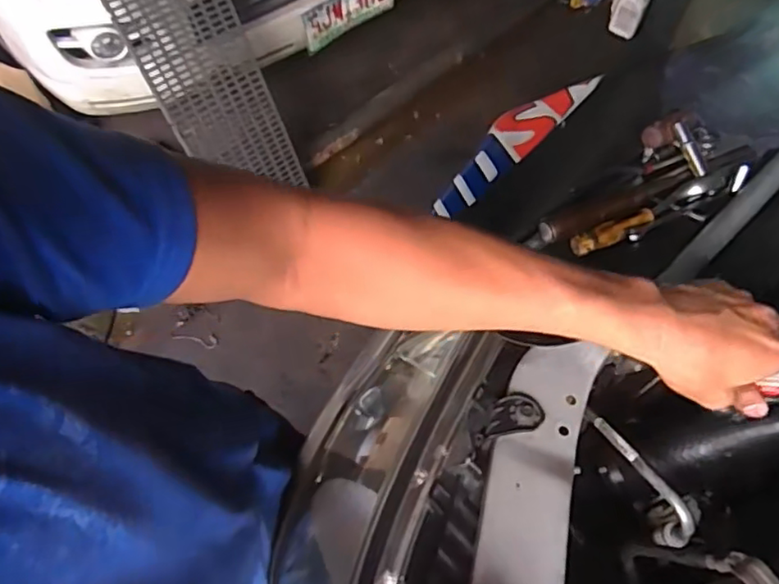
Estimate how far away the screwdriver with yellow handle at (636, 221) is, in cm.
63.2
